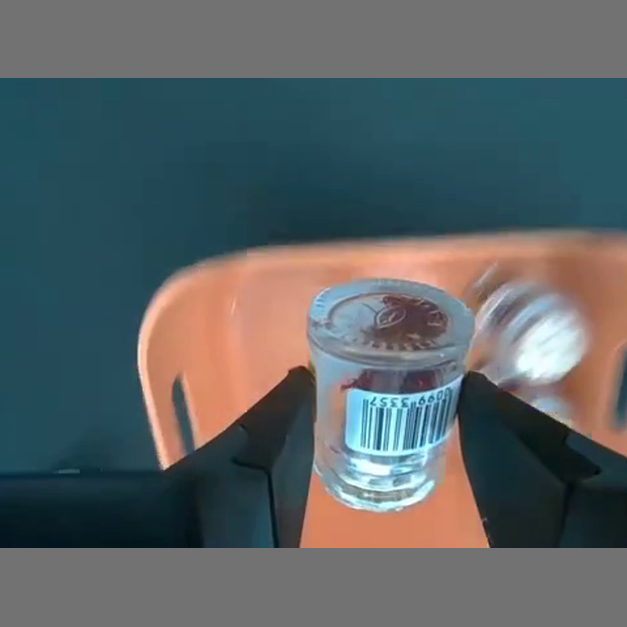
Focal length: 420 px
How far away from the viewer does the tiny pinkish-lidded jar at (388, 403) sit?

0.085m

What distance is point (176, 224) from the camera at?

0.203m

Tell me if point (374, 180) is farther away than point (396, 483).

yes

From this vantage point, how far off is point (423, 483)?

0.095m

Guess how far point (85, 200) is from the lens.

0.198m

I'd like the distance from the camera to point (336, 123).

0.186m

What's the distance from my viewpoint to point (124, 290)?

0.215m

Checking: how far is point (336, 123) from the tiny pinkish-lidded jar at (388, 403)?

0.143m

